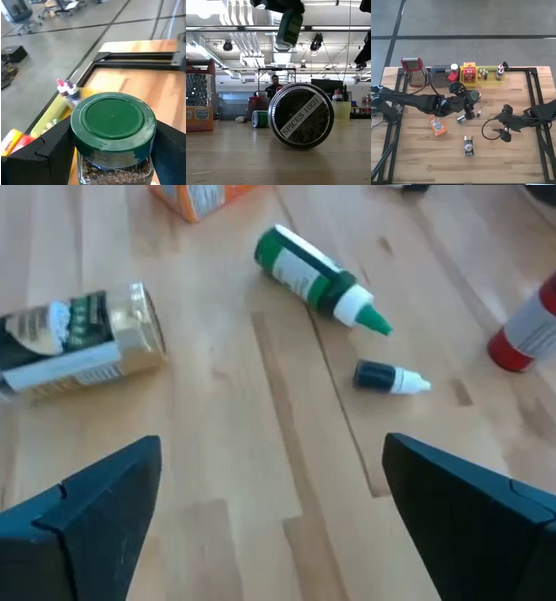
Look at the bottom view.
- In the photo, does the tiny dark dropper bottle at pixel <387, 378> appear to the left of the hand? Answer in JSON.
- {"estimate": false}
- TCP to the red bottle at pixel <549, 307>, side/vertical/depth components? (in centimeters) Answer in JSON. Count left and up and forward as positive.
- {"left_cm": -16.2, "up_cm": 2.6, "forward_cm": 11.9}
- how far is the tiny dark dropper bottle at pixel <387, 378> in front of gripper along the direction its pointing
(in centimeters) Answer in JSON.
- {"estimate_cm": 13.6}
